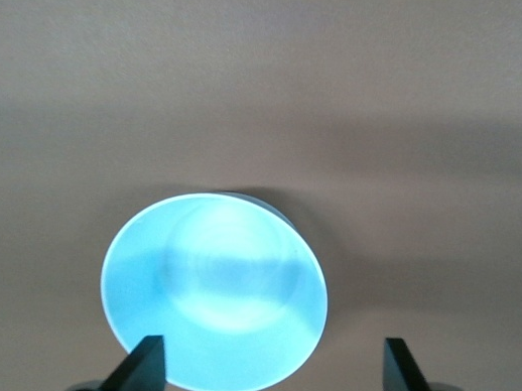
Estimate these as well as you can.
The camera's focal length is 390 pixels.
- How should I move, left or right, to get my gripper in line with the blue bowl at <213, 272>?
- left
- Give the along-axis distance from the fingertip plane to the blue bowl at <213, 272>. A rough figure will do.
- 9 cm
